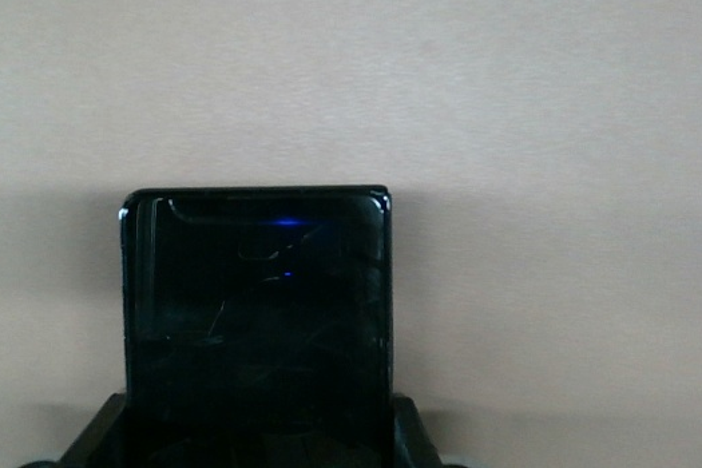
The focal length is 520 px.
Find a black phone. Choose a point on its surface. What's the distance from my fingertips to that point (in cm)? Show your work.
Where the fingertips would meet: pixel (261, 415), depth ≈ 16.4 cm
Black phone: pixel (258, 288), depth ≈ 12.9 cm
Forward = object depth - fingertip depth = 12.9 - 16.4 = -3.5 cm
Right of the fingertips ≈ 0.1 cm
Down from the fingertips ≈ -4.5 cm
Total distance = √(forward² + right² + down²) = √((-3.5)² + 0.1² + (-4.5)²) = 5.7 cm
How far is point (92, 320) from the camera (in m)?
0.15
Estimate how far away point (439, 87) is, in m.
0.14
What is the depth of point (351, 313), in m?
0.13
